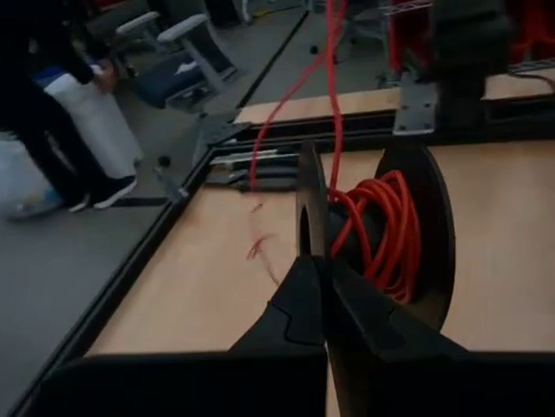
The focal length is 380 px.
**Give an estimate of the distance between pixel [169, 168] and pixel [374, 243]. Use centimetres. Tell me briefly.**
Close to 231.0 cm.

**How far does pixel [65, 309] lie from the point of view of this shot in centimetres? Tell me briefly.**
Its depth is about 167.5 cm.

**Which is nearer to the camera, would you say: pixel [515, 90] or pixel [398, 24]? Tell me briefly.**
Pixel [515, 90].

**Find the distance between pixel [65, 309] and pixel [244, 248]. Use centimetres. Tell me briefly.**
~158.0 cm

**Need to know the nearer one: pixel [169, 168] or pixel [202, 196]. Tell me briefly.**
Pixel [202, 196], by the look of it.

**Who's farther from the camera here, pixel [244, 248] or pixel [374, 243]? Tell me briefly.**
Pixel [244, 248] is further.

